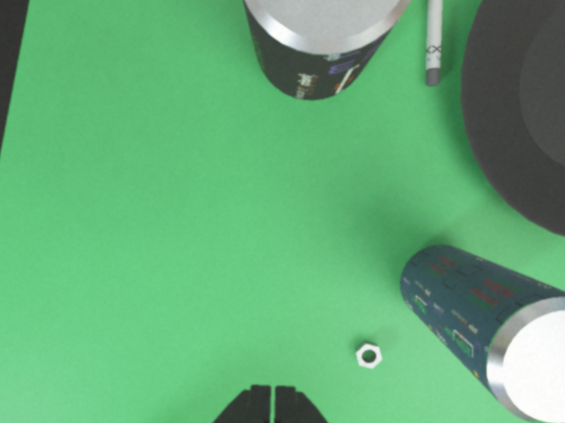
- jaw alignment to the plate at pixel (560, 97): 7.1 inches right, then 5.2 inches up
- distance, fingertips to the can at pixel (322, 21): 5.7 inches
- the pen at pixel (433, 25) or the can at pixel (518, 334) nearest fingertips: the can
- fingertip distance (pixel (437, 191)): 7.9 inches
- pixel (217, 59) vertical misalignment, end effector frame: 6.3 inches up
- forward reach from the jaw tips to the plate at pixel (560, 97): 5.6 inches
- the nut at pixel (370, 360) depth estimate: 11.6 inches
